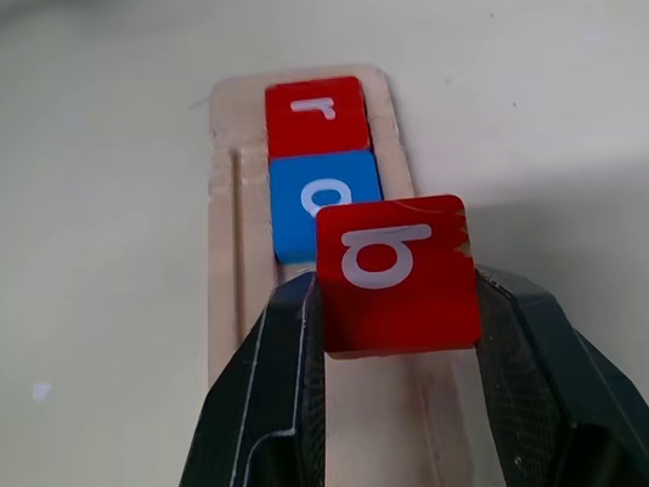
- distant one of the spot at column 243, row 211, the spot at column 419, row 346: the spot at column 243, row 211
